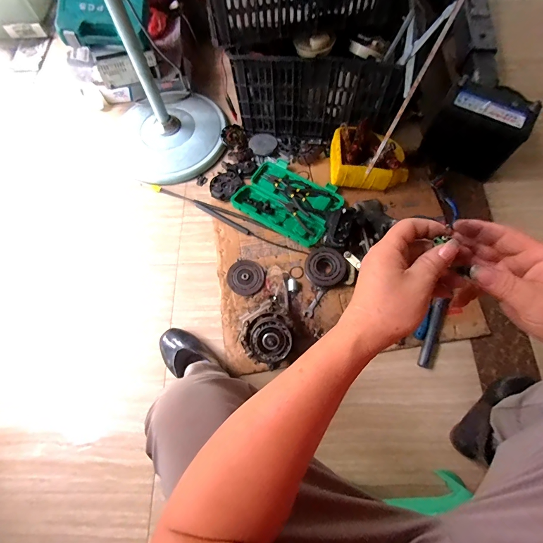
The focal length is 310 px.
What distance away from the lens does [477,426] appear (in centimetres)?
68.6

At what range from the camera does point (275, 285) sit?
2.922 ft

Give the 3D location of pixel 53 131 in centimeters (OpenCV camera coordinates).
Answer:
(-85.7, -55.0, 121.9)

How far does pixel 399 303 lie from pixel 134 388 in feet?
2.71

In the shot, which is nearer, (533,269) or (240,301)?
(533,269)

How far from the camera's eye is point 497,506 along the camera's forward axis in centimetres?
38.1

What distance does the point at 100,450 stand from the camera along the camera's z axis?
2.566ft

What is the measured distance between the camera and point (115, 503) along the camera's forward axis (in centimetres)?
72.9

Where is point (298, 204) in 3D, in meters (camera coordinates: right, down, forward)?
(0.082, -0.206, 0.952)

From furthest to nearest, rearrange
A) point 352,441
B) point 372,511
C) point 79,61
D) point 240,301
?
point 79,61, point 240,301, point 352,441, point 372,511

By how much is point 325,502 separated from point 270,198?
0.80 m

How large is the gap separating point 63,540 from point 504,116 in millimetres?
1513

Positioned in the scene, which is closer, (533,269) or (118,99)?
(533,269)

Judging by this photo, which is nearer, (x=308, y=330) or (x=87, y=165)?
(x=308, y=330)

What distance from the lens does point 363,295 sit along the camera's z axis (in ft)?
0.88

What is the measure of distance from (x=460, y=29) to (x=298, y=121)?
0.70 metres

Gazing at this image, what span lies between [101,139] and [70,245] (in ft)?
1.41

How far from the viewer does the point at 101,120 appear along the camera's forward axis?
47.16 inches

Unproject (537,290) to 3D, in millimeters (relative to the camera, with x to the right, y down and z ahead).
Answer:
(225, 16, 262)

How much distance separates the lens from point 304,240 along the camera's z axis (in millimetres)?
891

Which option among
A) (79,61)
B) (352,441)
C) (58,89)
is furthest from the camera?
(58,89)

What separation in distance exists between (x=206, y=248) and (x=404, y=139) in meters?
0.81

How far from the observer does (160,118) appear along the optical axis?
103.0cm
